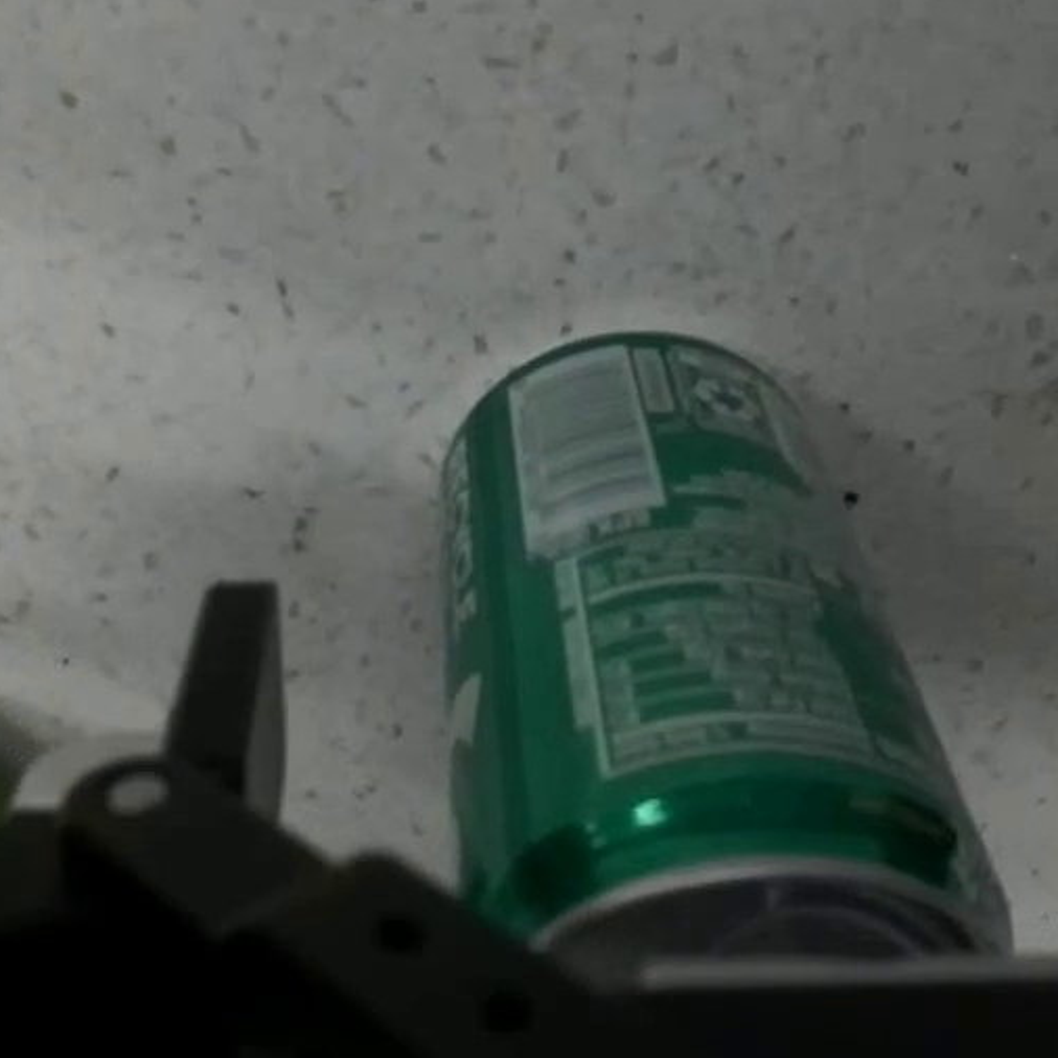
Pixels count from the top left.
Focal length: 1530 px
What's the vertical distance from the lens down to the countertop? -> 19.8 cm
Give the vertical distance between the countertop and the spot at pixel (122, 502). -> 0.0 cm
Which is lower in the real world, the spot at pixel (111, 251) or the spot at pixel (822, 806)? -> The spot at pixel (111, 251)
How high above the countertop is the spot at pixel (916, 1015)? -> 14.1 cm
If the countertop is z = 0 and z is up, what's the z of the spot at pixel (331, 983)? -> 14.3 cm
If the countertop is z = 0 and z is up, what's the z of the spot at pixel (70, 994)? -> 12.6 cm
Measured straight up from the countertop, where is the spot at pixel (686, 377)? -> 1.7 cm
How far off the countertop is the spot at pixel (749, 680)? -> 7.7 cm
